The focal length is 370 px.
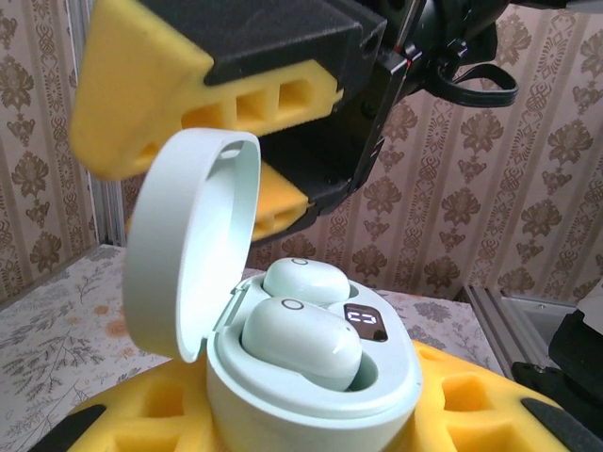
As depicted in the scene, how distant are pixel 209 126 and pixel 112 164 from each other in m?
0.023

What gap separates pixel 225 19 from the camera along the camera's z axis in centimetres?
7.7

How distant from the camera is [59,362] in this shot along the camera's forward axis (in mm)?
440

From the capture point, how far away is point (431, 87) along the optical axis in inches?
5.81

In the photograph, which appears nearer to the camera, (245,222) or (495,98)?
(245,222)

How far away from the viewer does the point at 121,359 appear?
0.455 meters

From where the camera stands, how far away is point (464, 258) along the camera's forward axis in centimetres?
69.1

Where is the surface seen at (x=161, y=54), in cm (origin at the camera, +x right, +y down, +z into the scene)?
(-2.8, -3.4, 7.1)

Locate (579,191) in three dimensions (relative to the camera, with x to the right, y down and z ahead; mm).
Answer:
(469, -60, 619)

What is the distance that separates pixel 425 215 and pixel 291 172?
57.1cm

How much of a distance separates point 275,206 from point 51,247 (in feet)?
2.183

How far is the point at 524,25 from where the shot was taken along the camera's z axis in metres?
0.545

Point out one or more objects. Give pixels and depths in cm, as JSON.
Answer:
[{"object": "small lit display", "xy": [367, 323], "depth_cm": 7.4}, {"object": "mint-green charging case", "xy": [311, 400], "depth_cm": 5.1}]

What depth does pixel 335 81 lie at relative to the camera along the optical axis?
90 millimetres

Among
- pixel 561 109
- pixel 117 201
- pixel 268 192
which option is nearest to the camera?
pixel 268 192

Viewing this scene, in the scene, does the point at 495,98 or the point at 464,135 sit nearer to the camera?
the point at 495,98

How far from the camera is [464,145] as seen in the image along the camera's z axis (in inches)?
24.31

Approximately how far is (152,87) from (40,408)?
452 mm
